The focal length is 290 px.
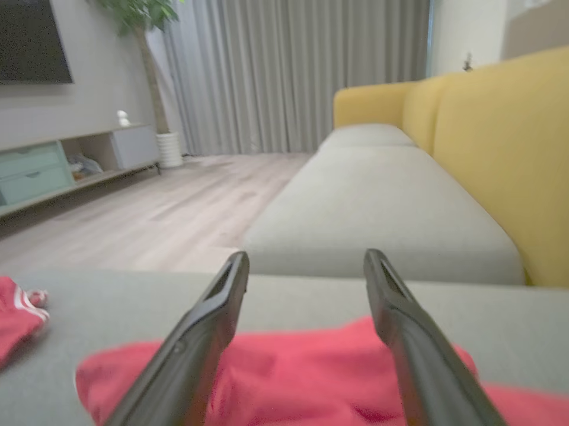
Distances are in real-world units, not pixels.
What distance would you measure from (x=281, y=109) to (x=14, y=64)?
2330mm

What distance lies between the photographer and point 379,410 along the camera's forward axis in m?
0.159

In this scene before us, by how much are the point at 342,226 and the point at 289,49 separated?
327.1 cm

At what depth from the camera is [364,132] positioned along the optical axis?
78.40 inches

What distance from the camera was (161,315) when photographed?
1.115 feet

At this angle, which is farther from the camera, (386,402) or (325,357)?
(325,357)

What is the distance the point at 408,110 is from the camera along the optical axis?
209.2 cm

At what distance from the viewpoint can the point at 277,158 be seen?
329.4 centimetres

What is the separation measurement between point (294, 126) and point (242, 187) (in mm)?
1585

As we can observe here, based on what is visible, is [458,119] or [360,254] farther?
[458,119]

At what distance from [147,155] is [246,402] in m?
2.993

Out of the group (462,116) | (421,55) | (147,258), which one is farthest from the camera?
(421,55)

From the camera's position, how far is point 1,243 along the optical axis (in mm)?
1685

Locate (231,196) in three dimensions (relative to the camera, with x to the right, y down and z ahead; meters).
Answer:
(-0.371, -0.116, 2.111)

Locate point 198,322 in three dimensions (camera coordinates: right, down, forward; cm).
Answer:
(-2.2, 2.9, 7.6)

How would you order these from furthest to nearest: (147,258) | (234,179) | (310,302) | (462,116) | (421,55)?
(421,55), (234,179), (147,258), (462,116), (310,302)

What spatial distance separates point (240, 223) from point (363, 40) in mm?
2607

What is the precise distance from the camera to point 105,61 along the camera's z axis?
9.321ft

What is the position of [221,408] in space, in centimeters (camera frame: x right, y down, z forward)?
(-3.6, 11.2, 16.0)

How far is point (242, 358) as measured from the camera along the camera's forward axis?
0.681 ft

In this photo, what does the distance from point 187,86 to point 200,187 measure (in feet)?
6.385

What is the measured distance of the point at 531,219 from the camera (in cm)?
52.6
